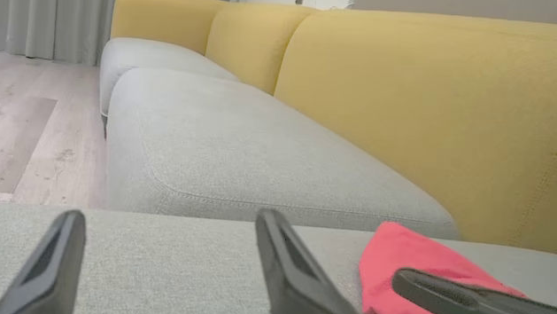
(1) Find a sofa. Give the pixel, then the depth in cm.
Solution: (485, 106), 88 cm
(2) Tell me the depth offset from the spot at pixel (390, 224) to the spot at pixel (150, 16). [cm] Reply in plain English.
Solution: The difference in camera distance, the spot at pixel (150, 16) minus the spot at pixel (390, 224), is 211 cm.
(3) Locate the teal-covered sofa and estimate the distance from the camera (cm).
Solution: This image doesn't seem to have a teal-covered sofa in it.
